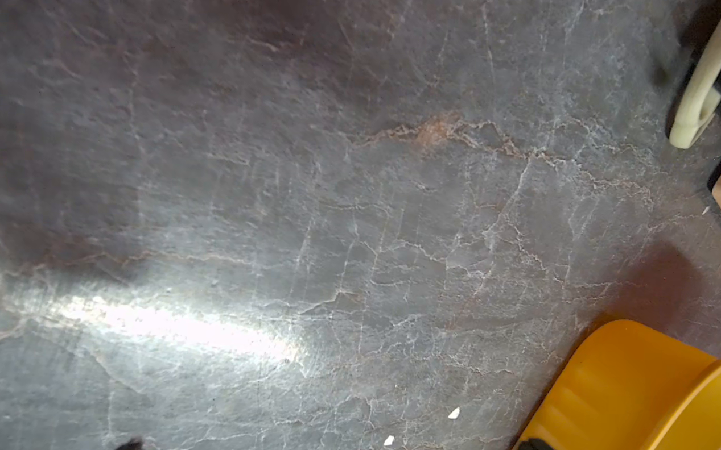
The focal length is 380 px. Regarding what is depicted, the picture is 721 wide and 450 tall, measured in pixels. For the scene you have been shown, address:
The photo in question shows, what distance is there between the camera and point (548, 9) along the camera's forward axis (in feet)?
0.545

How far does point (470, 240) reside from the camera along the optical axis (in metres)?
0.192

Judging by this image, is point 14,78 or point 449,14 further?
point 449,14

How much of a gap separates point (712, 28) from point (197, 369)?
0.304 metres

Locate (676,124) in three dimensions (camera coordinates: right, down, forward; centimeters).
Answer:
(17.8, -5.3, 23.6)

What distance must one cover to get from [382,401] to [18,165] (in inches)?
7.03

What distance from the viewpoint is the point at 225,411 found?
153 mm

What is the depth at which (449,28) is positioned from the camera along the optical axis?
146 millimetres

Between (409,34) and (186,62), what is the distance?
2.98 inches

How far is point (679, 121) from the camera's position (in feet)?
0.761

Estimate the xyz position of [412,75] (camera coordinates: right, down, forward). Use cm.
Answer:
(1.8, -5.1, 14.5)

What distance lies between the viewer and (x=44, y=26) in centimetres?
8.9

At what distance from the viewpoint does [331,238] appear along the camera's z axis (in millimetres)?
151

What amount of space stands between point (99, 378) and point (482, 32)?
182 mm

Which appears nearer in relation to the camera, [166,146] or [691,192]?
[166,146]

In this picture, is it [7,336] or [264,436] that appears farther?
[264,436]

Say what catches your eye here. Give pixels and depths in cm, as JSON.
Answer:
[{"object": "storage box", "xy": [627, 406], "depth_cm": 24.1}]

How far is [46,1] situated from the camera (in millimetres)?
88
